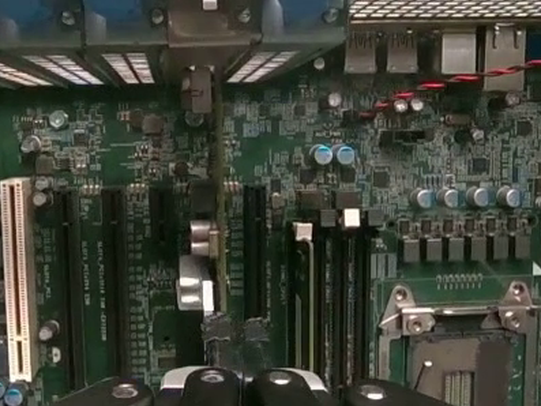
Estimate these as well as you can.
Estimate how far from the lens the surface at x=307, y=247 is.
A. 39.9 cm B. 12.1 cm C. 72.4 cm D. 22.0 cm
D

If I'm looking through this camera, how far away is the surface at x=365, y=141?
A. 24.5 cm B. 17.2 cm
A

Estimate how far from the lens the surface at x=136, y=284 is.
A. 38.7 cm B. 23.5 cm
B

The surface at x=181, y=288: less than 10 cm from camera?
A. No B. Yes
A

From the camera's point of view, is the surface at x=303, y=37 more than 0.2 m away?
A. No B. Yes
A

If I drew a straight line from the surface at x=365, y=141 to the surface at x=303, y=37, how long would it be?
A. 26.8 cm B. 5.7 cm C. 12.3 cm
C

